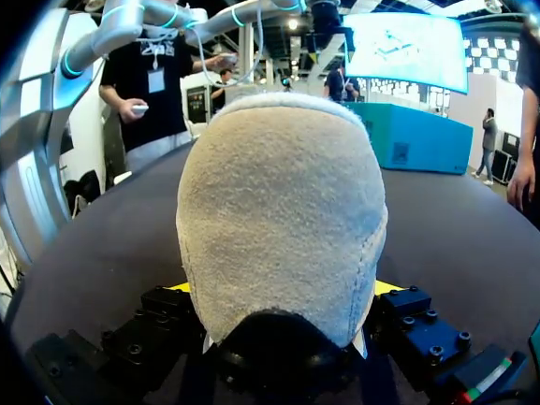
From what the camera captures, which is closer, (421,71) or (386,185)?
(386,185)

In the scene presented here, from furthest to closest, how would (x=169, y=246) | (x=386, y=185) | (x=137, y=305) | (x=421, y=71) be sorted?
(x=421, y=71) > (x=386, y=185) > (x=169, y=246) > (x=137, y=305)

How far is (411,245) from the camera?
0.158 metres

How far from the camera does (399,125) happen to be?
1.030ft

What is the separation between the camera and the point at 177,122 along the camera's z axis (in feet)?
2.507

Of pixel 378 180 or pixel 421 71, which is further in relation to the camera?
pixel 421 71

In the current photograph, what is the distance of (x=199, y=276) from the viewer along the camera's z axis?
2.38 inches

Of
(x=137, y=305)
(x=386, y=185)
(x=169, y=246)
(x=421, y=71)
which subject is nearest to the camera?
(x=137, y=305)

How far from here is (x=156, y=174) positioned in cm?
41.5

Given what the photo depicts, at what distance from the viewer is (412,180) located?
30.3cm

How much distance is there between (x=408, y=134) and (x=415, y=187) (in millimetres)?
129

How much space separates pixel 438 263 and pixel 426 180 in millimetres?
259

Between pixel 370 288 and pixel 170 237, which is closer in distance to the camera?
pixel 370 288

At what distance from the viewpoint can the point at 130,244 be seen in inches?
7.36

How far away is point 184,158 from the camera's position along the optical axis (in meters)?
0.523

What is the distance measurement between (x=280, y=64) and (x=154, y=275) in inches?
266.97

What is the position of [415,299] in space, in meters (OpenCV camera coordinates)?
(0.059, 0.040, 0.057)

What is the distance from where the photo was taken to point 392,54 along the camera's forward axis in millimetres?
965

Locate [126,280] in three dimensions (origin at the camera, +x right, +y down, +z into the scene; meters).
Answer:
(-0.138, 0.071, 0.140)

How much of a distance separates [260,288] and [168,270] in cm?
13.9

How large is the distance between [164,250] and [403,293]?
205 mm

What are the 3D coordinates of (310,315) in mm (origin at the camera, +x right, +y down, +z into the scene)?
(12, 34, 52)

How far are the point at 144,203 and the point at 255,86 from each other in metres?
3.285
